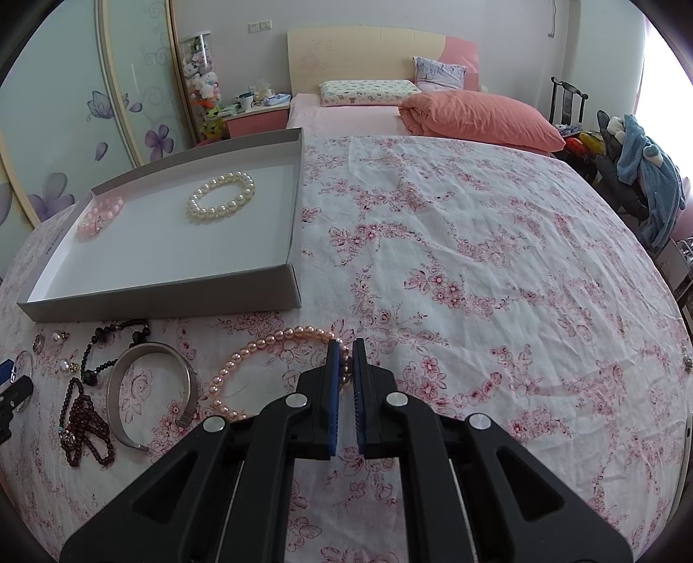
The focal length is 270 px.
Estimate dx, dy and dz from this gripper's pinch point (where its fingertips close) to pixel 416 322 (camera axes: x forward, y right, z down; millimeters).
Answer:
(10, 36, -14)

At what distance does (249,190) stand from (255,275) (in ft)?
0.430

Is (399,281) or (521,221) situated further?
(521,221)

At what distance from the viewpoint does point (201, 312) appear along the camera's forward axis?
0.136 metres

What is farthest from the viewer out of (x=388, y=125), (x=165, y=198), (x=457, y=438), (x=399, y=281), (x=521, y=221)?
(x=388, y=125)

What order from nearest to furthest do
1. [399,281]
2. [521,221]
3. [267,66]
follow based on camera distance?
1. [399,281]
2. [521,221]
3. [267,66]

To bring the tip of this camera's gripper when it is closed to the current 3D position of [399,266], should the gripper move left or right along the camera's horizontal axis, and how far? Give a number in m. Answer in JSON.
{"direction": "right", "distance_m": 0.032}

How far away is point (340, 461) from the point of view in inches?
3.75

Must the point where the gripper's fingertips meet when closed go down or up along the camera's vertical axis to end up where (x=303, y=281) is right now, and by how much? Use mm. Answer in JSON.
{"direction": "up", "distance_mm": 36}

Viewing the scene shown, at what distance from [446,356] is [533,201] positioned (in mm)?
212

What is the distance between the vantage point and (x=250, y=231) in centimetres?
18.9

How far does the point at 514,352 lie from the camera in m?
0.123

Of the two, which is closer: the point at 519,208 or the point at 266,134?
the point at 519,208

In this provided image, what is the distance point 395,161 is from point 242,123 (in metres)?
1.765

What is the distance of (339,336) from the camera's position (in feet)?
0.444

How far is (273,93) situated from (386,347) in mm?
2109

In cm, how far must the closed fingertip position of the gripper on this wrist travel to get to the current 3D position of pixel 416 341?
3.5

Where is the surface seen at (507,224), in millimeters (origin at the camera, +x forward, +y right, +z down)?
(193, 136, -48)

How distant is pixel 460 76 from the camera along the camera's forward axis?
147.0 cm

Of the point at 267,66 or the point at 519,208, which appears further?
the point at 267,66

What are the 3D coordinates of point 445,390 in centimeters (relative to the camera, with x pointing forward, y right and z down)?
(11.4, 4.8, 5.2)

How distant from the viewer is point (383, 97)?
1.353 metres

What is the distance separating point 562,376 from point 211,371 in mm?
196

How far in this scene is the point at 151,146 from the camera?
120.5 centimetres

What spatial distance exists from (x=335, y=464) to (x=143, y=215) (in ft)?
0.945

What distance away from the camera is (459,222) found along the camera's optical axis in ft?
0.634

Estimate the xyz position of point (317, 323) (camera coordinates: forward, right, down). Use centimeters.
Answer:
(14.1, -1.5, 2.3)
